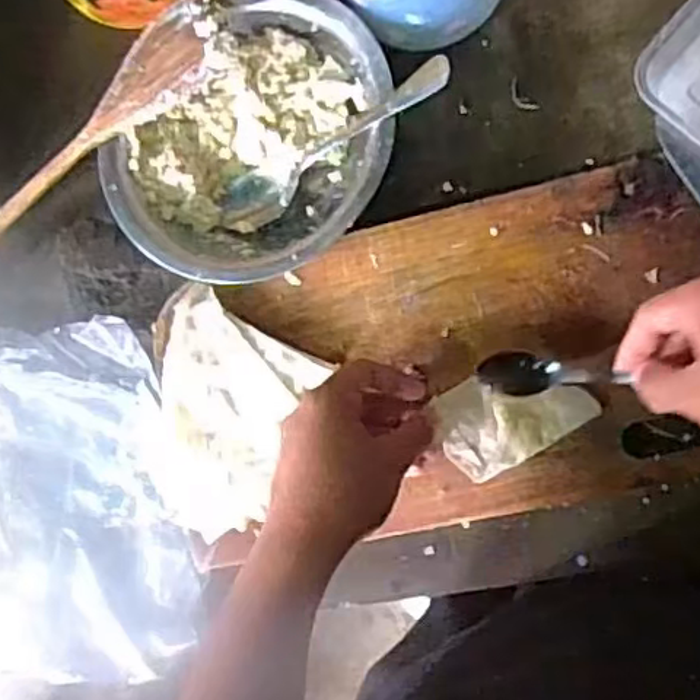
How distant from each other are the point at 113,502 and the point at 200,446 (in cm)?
8.2

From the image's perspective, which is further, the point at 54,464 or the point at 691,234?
the point at 54,464

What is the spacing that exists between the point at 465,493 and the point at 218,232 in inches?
9.31

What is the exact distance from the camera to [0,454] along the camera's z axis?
1.849 ft

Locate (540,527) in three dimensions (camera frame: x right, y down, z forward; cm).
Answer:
(11.7, 11.0, 52.4)

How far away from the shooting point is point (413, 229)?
1.738ft

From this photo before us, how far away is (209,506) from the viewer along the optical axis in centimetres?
53.0

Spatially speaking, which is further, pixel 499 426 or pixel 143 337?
pixel 143 337

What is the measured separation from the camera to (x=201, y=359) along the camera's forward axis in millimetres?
527

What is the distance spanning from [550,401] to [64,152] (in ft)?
1.137

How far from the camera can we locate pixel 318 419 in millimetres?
457

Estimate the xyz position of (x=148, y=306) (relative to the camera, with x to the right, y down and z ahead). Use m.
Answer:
(-0.137, -0.029, 0.566)

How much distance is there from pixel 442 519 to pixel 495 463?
0.165 ft

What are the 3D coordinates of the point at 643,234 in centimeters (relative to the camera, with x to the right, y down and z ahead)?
(17.4, -6.9, 51.3)

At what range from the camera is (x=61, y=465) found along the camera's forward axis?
1.847 ft

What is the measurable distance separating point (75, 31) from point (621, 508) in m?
0.509

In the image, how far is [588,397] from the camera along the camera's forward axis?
506 millimetres

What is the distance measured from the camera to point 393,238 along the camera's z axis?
20.93 inches

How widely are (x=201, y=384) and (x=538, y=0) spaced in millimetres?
325

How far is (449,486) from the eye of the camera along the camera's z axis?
0.518 meters
